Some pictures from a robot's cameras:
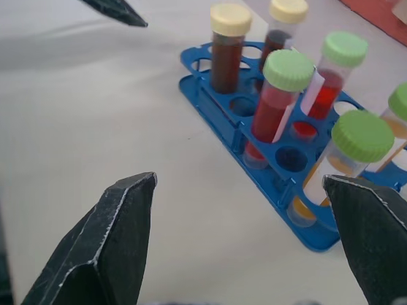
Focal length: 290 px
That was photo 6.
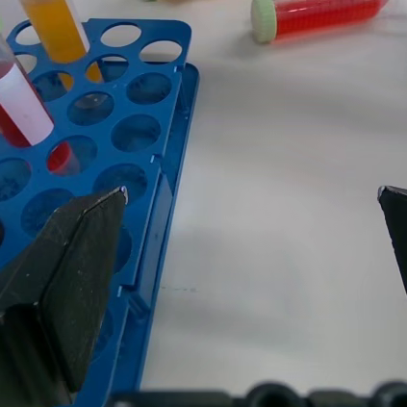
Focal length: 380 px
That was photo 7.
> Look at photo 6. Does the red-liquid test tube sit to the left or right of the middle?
Right.
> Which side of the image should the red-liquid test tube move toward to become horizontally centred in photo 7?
Left.
